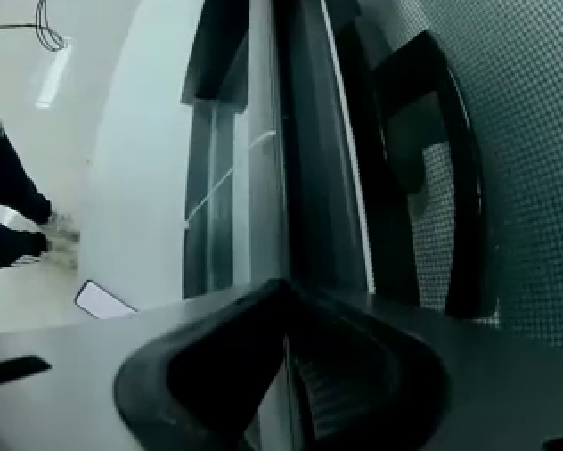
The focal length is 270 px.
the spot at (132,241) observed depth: 74.2 cm
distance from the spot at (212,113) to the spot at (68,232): 71.8 cm
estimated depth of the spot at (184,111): 81.0 cm
